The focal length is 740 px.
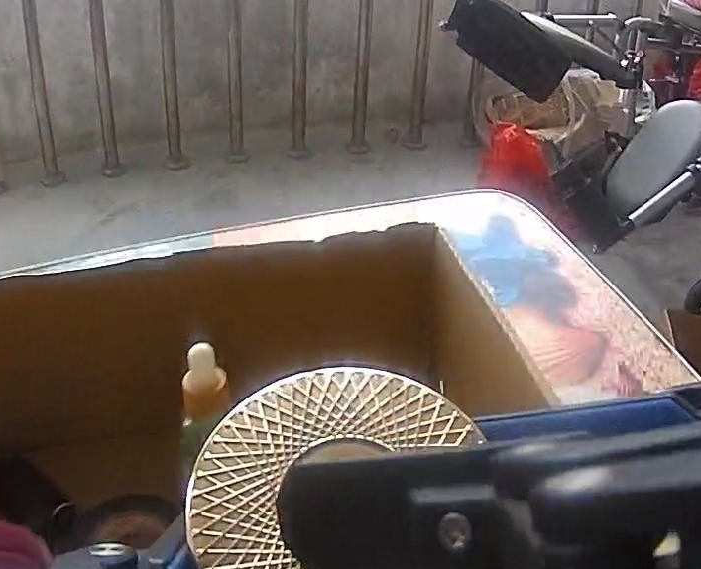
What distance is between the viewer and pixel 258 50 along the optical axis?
1623 mm

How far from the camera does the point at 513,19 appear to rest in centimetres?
106.5

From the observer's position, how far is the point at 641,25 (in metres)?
1.272

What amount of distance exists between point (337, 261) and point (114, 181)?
1.413 meters

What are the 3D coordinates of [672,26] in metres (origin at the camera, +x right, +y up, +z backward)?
(0.629, 0.516, -1.296)

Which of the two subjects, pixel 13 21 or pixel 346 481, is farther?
pixel 13 21

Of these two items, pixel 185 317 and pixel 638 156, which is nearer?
pixel 185 317

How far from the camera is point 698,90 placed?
145.5 centimetres

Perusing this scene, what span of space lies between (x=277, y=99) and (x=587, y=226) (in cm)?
94.0

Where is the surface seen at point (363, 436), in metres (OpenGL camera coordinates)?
(0.002, -0.027, -0.131)

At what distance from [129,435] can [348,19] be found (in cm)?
142.5

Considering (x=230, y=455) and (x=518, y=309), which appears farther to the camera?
(x=518, y=309)

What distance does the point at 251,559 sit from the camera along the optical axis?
0.377 ft

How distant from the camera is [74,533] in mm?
321

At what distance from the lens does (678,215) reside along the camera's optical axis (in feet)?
5.241

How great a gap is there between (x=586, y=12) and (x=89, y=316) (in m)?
1.703

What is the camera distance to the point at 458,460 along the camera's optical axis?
0.295 ft

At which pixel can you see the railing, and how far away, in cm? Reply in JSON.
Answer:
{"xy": [159, 45], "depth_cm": 155.8}
